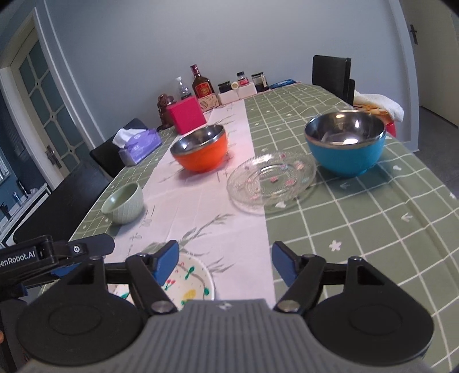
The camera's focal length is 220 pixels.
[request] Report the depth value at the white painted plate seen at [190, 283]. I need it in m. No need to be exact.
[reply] ~0.23 m
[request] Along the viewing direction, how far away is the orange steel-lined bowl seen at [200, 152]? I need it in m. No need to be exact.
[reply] ~0.41 m
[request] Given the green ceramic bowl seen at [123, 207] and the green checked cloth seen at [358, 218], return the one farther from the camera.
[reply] The green ceramic bowl
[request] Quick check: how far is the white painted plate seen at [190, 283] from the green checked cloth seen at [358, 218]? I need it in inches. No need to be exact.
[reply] ~8 in
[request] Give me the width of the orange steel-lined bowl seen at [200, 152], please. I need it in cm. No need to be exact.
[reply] ~11 cm
